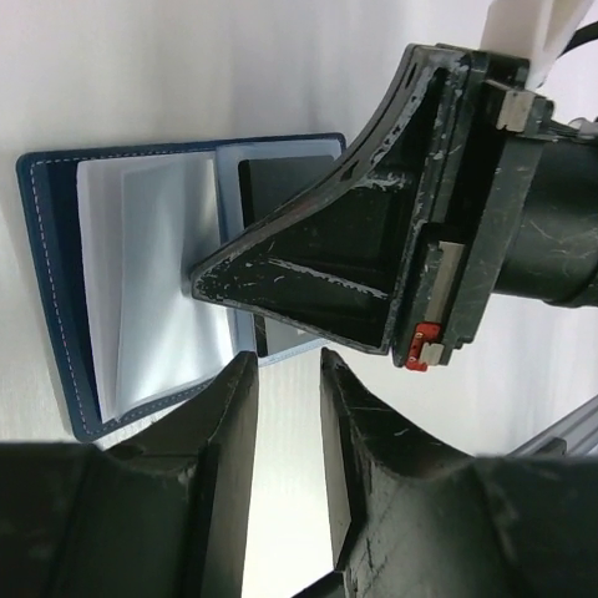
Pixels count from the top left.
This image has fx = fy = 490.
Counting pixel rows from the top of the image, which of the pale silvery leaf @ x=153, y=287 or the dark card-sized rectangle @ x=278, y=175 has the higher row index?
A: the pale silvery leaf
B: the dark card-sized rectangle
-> A: the pale silvery leaf
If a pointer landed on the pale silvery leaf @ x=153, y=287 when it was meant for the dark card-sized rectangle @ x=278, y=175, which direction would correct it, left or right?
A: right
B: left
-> A: right
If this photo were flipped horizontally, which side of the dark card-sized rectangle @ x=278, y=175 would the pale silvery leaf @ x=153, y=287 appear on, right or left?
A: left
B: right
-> B: right
